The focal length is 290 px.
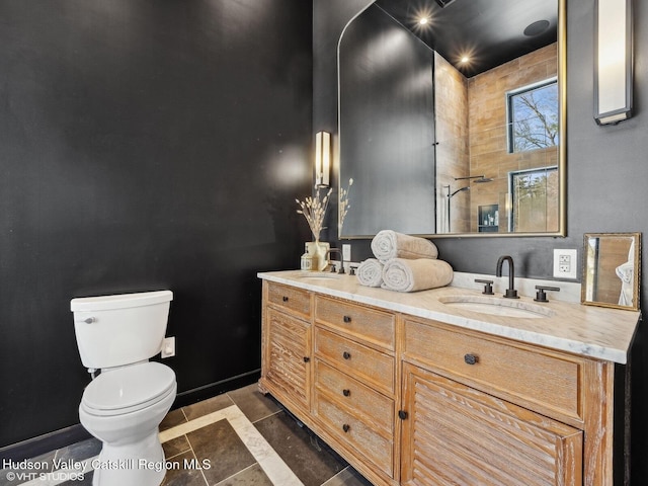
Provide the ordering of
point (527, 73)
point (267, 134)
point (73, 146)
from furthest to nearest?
point (267, 134) > point (73, 146) > point (527, 73)

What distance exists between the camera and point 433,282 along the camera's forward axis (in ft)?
4.40

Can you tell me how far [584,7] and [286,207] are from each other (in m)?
1.86

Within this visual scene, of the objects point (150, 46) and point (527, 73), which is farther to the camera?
point (150, 46)

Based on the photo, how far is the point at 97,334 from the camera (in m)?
1.39

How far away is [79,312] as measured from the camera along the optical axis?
1.37 meters

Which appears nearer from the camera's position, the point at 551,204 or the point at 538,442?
the point at 538,442

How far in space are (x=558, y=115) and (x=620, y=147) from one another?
0.80 ft

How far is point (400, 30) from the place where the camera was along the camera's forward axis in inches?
74.0

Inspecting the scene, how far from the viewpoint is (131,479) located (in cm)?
118

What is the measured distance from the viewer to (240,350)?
2.06m

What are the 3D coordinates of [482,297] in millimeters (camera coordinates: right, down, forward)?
(675, 231, 1235)

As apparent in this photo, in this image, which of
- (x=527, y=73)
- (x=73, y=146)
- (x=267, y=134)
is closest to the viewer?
(x=527, y=73)

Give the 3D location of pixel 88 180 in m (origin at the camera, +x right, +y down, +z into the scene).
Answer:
(-1.24, -0.33, 1.53)

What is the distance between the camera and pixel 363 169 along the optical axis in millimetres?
2084

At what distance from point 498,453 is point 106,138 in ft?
7.13

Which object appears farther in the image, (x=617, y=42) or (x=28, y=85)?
(x=28, y=85)

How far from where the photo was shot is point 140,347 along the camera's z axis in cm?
149

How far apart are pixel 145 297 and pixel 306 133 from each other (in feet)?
5.60

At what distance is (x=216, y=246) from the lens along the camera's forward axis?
76.9 inches

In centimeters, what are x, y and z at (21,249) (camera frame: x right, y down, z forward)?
(-144, 3, 138)

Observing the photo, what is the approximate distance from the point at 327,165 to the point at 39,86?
166cm

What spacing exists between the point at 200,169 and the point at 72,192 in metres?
0.67
